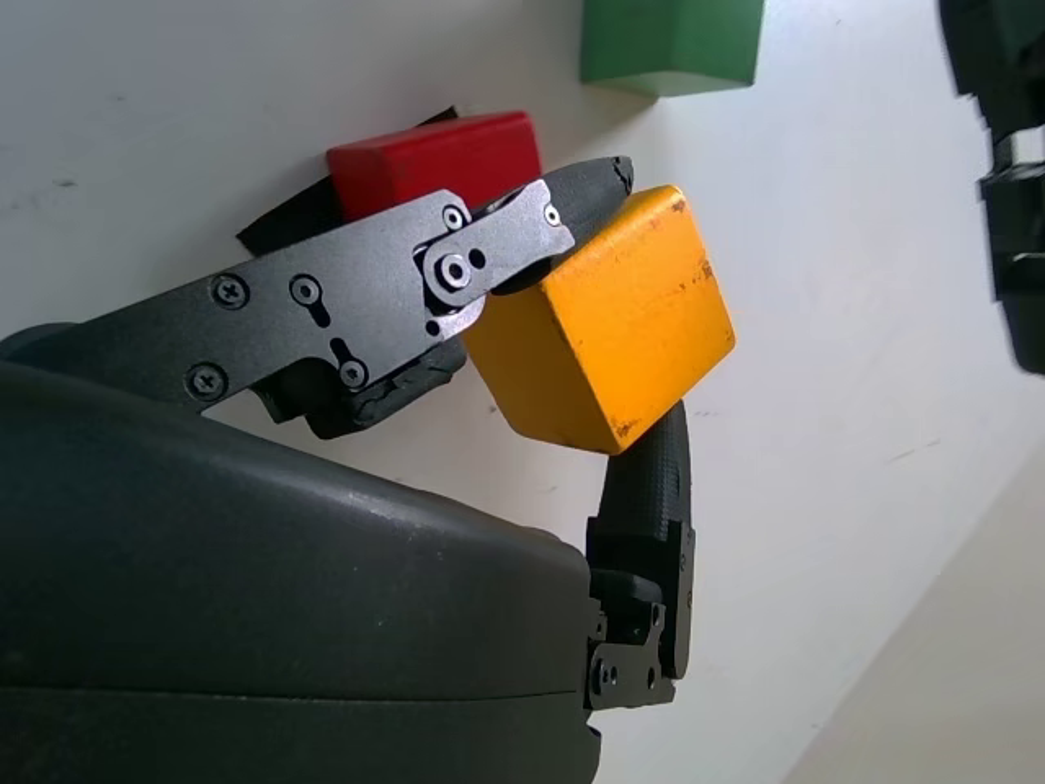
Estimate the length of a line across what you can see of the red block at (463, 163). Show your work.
Physical size ≈ 6.4 cm
Opposite edges: (338, 189), (537, 149)
Size in pixels = sqrt((537 - 338)^2 + (189 - 149)^2) = 203 px
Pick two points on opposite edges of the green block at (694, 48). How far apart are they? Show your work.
Physical size ≈ 6.5 cm
Opposite edges: (583, 48), (758, 48)
Size in pixels = 758 - 583 = 175 px
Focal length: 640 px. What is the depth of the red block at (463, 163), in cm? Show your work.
Depth = focal length * physical size / size in pixels = 640 * 6.4 / 203 = 20.2 cm
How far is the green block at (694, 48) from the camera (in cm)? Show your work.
Depth = focal length * physical size / size in pixels = 640 * 6.5 / 175 = 23.8 cm
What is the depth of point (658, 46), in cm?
22.1
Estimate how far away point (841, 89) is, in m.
0.35
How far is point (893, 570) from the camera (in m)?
0.58
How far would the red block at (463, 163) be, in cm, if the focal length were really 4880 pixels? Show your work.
Depth = focal length * physical size / size in pixels = 4880 * 6.4 / 203 = 153.9 cm
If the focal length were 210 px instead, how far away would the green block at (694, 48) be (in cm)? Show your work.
Depth = focal length * physical size / size in pixels = 210 * 6.5 / 175 = 7.8 cm
